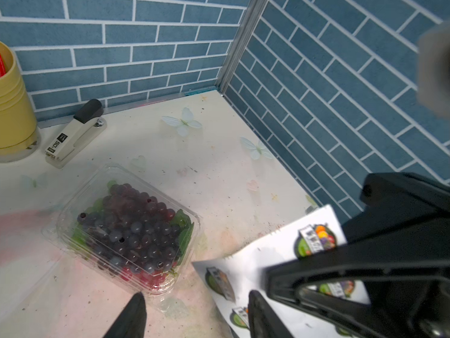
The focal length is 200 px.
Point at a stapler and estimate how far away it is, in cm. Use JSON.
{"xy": [77, 135], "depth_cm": 39.8}
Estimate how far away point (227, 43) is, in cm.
61.7
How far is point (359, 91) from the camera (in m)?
0.474
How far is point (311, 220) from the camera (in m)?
0.091
